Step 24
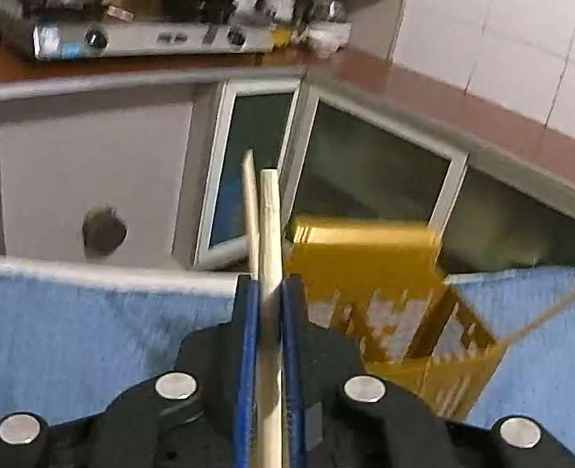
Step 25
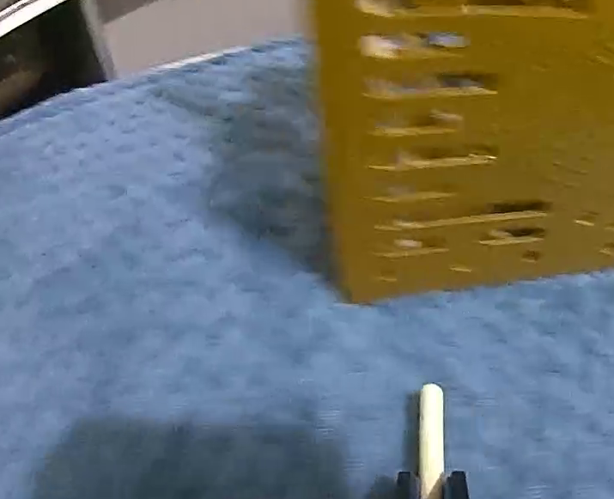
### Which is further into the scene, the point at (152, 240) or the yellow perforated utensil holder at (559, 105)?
The point at (152, 240).

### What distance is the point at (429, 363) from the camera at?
0.15 meters.

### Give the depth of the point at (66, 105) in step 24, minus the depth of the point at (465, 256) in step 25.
0.82 meters.

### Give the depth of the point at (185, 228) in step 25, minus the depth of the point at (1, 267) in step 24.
-0.21 meters.

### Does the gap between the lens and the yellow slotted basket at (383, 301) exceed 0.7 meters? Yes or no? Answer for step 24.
No.

